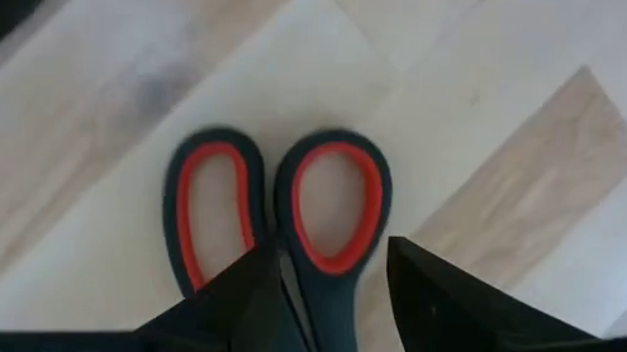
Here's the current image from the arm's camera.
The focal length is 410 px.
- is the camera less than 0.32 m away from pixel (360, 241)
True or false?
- True.
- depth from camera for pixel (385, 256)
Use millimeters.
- Approx. 147 mm.
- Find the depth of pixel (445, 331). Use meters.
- Approx. 0.074 m.
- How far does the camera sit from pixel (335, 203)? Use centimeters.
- Approx. 14.0 cm.
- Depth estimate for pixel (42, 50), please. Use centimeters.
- Approx. 12.0 cm.
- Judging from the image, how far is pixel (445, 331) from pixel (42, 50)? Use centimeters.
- Approx. 13.2 cm.
